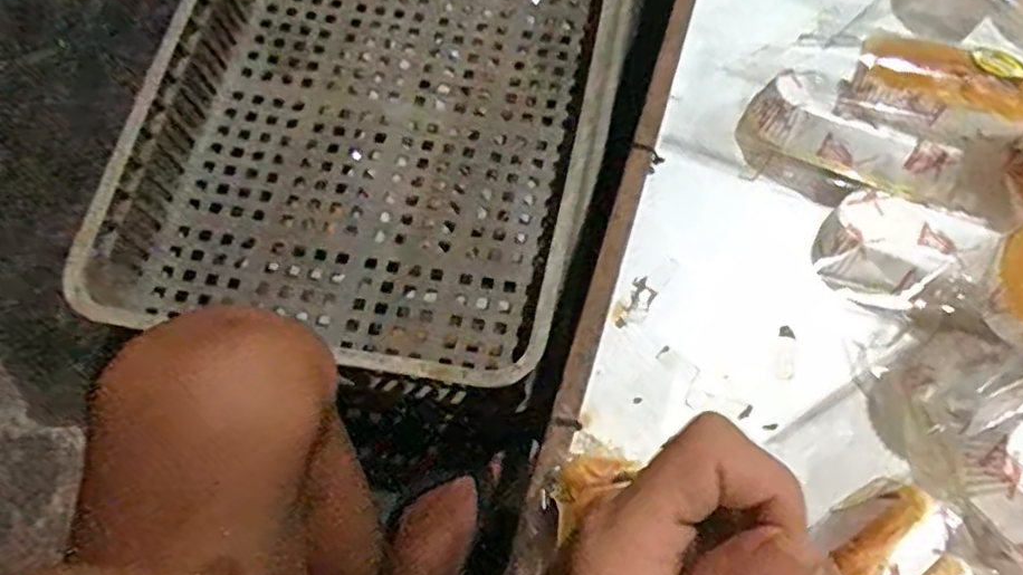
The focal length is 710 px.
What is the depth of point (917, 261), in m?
0.466
